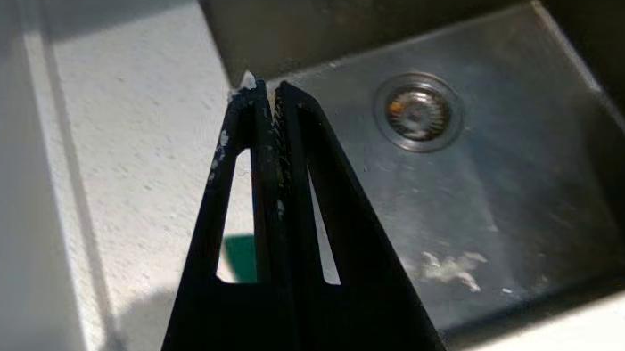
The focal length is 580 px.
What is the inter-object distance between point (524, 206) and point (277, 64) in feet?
1.175

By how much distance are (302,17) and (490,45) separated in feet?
1.016

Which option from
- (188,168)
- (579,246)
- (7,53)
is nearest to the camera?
(7,53)

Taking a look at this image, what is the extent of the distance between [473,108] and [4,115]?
0.621 m

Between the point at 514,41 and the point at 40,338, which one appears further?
the point at 514,41

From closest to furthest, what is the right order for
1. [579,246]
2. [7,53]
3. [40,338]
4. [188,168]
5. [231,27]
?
[40,338] < [7,53] < [188,168] < [231,27] < [579,246]

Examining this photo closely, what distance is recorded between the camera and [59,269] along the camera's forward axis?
40.7cm

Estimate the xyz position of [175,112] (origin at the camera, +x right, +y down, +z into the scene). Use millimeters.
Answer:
(-132, -60, 537)

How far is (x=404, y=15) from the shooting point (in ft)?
2.542

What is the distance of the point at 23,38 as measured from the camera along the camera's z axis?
0.487 metres

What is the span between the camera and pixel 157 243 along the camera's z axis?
19.38 inches

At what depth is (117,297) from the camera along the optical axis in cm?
47.3

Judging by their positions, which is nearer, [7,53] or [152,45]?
[7,53]

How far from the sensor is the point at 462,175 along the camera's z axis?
2.574 feet

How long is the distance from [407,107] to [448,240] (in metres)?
0.187

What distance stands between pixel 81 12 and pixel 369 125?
0.403 metres

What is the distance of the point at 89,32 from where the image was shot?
553mm

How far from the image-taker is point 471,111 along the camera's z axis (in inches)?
32.25

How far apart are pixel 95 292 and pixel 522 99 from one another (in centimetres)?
63.0

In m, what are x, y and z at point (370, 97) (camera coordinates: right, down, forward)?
(0.075, -0.108, 0.811)

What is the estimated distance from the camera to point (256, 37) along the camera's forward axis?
27.16 inches

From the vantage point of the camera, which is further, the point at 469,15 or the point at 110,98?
the point at 469,15

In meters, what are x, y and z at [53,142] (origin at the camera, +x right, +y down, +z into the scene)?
(-0.220, -0.027, 0.463)
